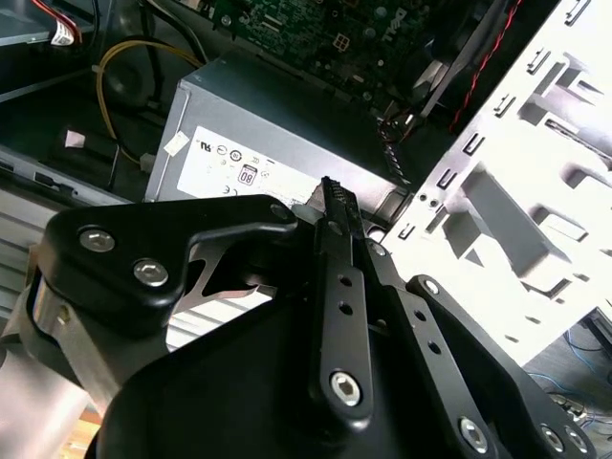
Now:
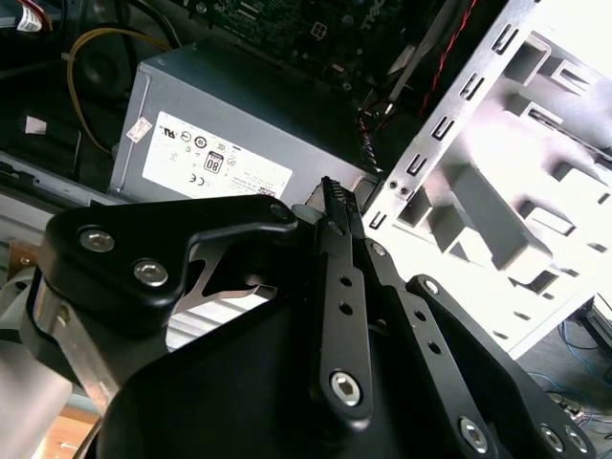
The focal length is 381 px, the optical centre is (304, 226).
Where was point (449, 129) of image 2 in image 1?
[480, 145]
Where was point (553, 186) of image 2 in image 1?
[567, 194]
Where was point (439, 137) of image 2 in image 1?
[470, 152]
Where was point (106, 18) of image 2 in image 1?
[133, 30]
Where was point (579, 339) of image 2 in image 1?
[583, 341]
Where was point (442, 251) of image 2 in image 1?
[457, 256]
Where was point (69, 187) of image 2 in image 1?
[106, 199]
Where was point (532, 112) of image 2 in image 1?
[548, 122]
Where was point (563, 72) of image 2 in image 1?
[580, 83]
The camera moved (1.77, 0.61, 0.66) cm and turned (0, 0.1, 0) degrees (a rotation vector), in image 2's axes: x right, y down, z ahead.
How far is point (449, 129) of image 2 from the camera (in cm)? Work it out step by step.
Same point in image 1: (480, 145)
Lens distortion: small
With the camera's turn undone = (480, 145) rotated by (0, -0.1, 0) degrees = (479, 145)
Shift in x = 479 - 449 = 30 px
Pixels from centre = 479 - 304 = 175 px
Depth = (focal length * move right - pixels from centre * move ahead) / shift = (381 * 1.77 - 175 * 0.66) / 30 = (674.37 - 115.5) / 30 = 558.87 / 30 = 18.6 cm
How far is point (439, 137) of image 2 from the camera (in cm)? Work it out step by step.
Same point in image 1: (470, 152)
Lens distortion: small
With the camera's turn undone = (470, 152) rotated by (0, -0.1, 0) degrees = (469, 152)
Shift in x = 469 - 439 = 30 px
Pixels from centre = 469 - 304 = 165 px
Depth = (focal length * move right - pixels from centre * move ahead) / shift = (381 * 1.77 - 165 * 0.66) / 30 = (674.37 - 108.9) / 30 = 565.47 / 30 = 18.8 cm
